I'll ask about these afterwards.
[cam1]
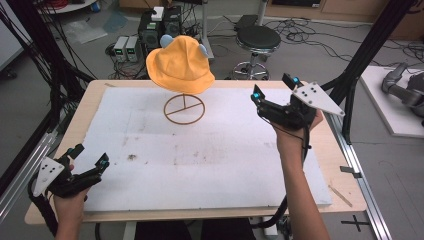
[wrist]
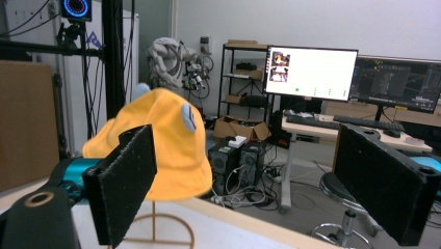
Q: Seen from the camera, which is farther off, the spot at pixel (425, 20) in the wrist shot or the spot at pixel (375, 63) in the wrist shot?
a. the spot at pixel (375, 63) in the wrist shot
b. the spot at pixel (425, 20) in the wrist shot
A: b
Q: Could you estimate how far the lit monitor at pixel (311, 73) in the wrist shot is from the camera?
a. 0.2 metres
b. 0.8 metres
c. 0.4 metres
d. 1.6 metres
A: d
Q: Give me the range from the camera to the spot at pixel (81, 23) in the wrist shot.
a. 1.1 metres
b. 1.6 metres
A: a
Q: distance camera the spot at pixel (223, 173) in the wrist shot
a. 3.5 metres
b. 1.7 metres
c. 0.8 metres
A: b
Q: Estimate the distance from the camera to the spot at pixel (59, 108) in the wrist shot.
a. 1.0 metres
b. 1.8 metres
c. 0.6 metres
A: b
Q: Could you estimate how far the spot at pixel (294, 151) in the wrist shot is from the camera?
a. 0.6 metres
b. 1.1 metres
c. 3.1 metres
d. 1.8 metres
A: d
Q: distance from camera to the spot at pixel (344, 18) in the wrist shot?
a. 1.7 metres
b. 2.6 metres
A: b
